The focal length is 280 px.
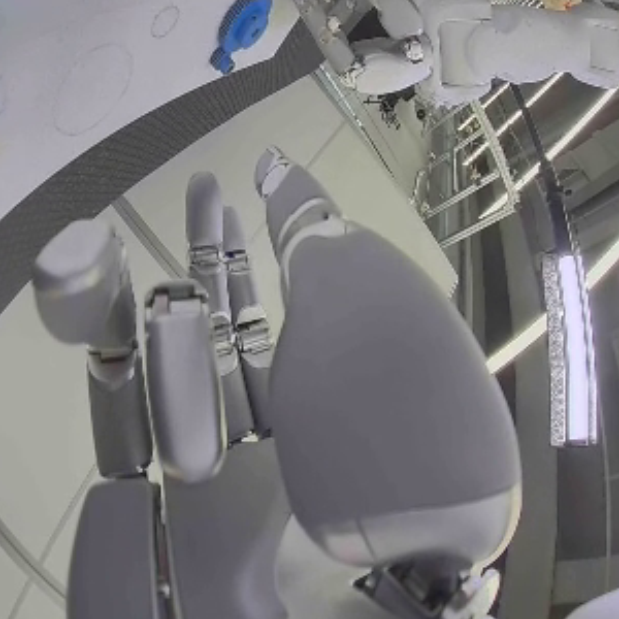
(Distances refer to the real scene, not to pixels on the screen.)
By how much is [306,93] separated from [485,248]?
2.74m

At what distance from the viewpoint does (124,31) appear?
0.11 m

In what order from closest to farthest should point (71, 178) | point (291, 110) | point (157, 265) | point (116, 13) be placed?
point (116, 13)
point (71, 178)
point (157, 265)
point (291, 110)

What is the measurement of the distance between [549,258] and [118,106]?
0.85 m

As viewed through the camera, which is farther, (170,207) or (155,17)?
(170,207)

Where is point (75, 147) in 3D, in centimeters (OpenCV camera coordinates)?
(-18.6, -9.7, 15.6)

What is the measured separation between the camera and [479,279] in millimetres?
2730

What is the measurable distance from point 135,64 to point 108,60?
0.098ft

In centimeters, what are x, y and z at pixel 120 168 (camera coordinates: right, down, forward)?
(-21.4, -12.2, 25.2)

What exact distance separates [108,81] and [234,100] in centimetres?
28.9

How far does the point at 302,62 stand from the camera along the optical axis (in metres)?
0.50

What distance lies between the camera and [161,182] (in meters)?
0.88

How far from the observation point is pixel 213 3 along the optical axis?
157mm

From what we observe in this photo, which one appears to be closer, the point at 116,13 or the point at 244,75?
the point at 116,13

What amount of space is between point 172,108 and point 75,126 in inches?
5.33

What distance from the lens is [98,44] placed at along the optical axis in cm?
10.4

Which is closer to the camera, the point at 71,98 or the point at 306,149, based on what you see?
the point at 71,98

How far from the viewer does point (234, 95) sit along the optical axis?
37.4 centimetres

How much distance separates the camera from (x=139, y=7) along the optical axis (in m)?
0.11

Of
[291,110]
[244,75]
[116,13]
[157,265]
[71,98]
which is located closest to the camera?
[116,13]

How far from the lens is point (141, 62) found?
15.2 centimetres

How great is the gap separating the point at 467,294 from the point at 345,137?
2.09m

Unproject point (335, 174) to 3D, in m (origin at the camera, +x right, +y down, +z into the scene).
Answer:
(0.117, -0.483, 1.177)
